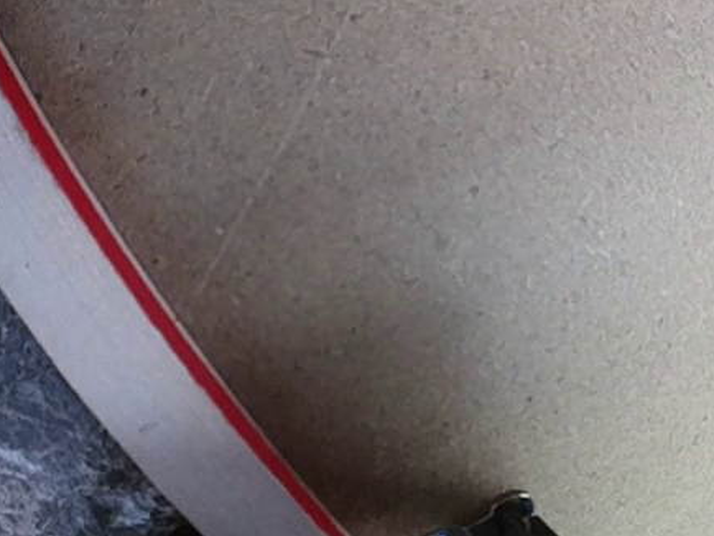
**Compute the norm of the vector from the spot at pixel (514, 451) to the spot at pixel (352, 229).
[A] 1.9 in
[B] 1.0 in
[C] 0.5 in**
A

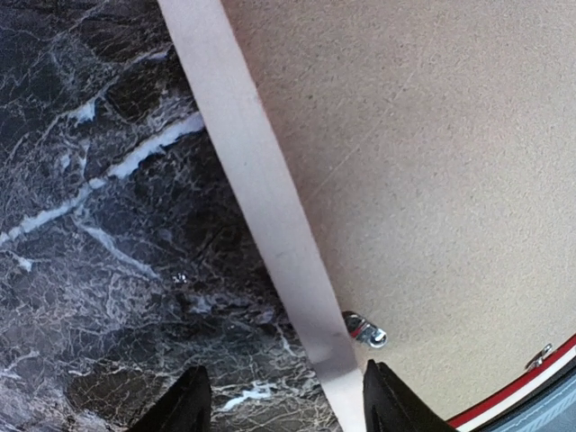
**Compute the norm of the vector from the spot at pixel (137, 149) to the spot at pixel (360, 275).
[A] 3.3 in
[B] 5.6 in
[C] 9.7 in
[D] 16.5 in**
A

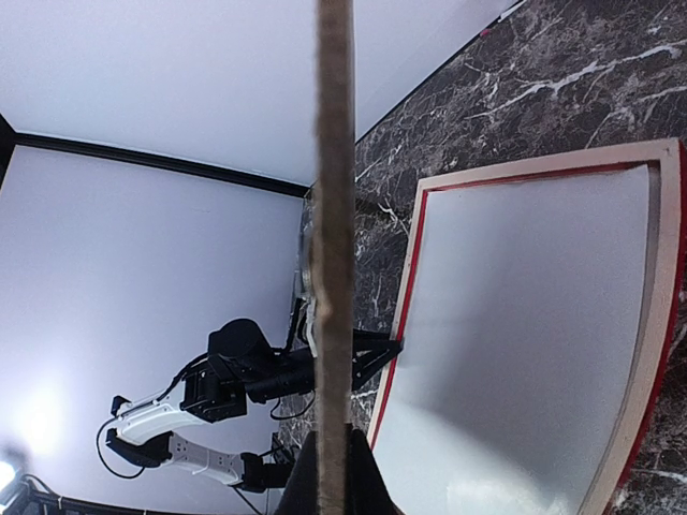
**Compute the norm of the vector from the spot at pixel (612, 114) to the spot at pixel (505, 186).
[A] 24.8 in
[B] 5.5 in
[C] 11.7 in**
B

